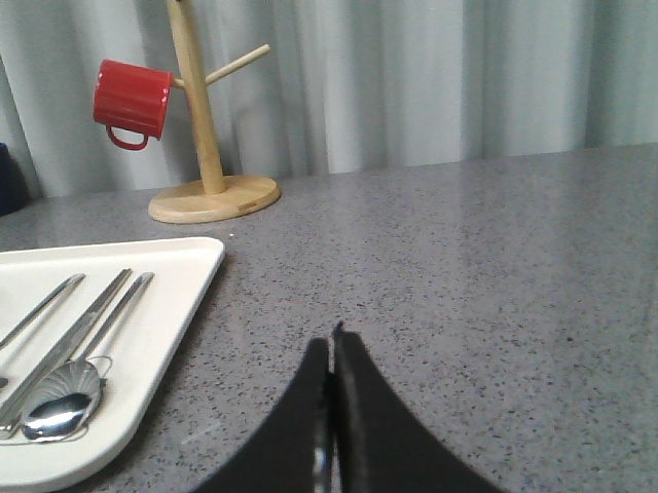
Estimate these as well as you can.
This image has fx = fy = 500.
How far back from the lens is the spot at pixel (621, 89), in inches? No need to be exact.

about 25 inches

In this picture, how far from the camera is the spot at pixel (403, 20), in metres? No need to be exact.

about 0.60 metres

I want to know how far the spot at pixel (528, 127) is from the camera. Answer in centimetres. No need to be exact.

about 65 centimetres

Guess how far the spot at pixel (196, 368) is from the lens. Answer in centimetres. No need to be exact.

about 29 centimetres

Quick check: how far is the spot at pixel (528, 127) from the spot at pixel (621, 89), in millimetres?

about 115 millimetres

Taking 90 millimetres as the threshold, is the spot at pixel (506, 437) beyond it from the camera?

yes

